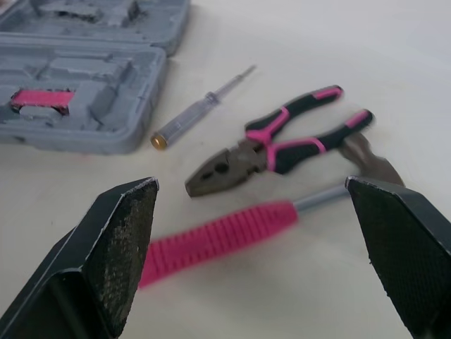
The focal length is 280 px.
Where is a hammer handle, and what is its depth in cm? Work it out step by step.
Location: (219, 241)
Edge pixels: (208, 222), (221, 256)
Apparent size = sqrt((221 - 208)^2 + (256 - 222)^2) = 36 px
Physical size: about 2.2 cm
Depth = focal length * physical size / apparent size = 280 * 2.2 / 36 = 17.1 cm
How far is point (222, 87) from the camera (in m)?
0.263
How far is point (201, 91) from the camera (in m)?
0.258
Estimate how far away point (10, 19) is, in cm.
28.2
